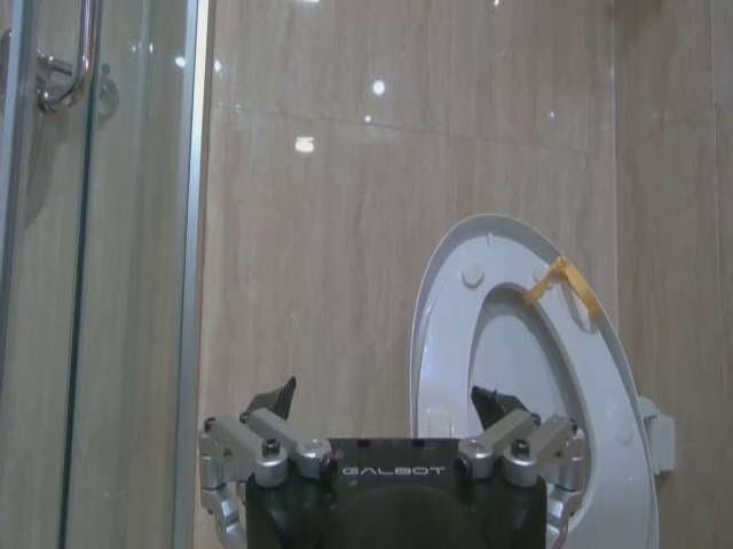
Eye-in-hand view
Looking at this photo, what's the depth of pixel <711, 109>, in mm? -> 787 millimeters.
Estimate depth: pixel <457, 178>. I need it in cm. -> 93.9 centimeters.
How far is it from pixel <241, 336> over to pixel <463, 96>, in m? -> 0.710 meters.
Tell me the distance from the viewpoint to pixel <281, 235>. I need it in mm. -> 877 millimeters.
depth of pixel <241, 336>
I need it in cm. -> 85.3 centimeters.
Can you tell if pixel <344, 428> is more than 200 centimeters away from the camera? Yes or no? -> No.
